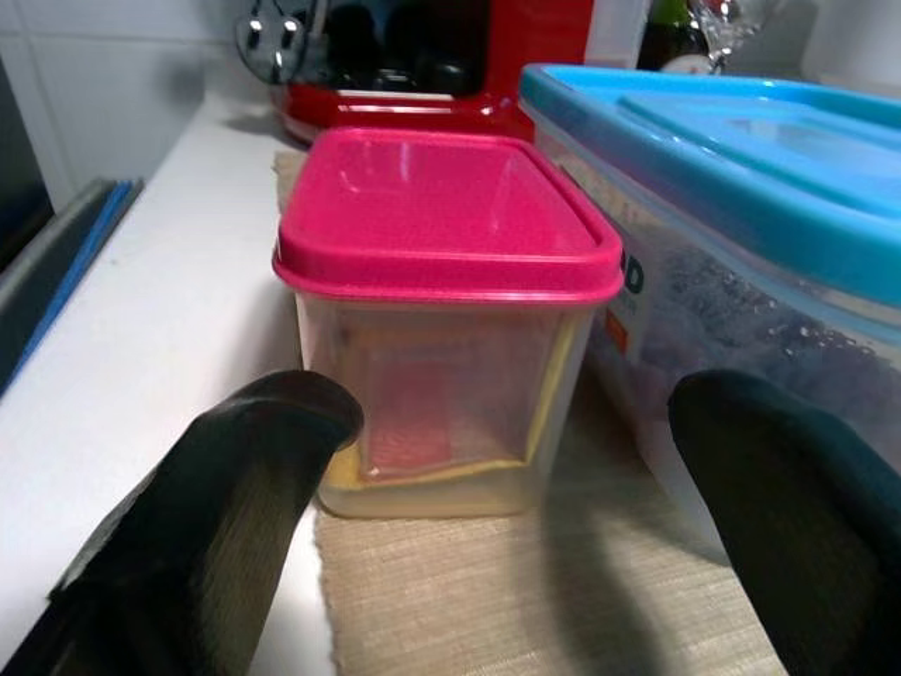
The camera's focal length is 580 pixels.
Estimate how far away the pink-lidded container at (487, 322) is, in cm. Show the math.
True size ≈ 5.5 cm
Endpoints: (299, 322), (590, 322)
Size in pixels = 590 - 299 = 291 px
Depth = focal length * true size / size in pixels = 580 * 5.5 / 291 = 11.0 cm
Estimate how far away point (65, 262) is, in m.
0.401
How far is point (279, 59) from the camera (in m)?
0.369
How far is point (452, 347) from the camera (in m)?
0.111
